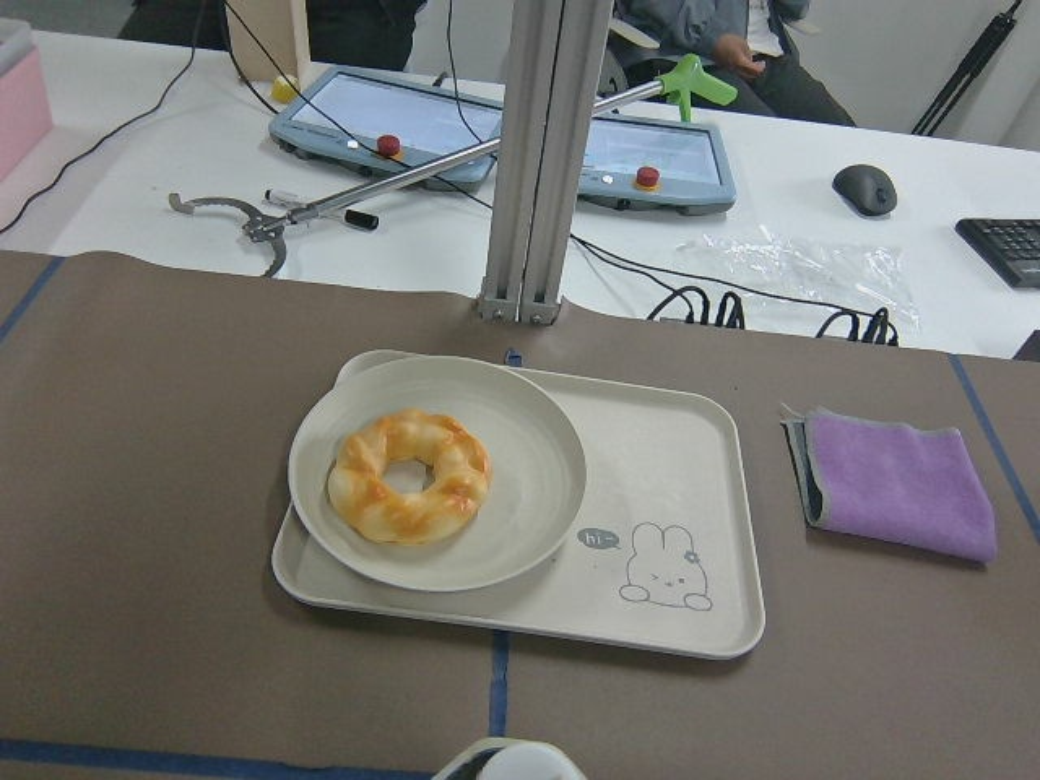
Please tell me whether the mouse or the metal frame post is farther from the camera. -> mouse
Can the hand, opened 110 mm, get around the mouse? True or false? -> true
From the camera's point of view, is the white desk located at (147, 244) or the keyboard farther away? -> keyboard
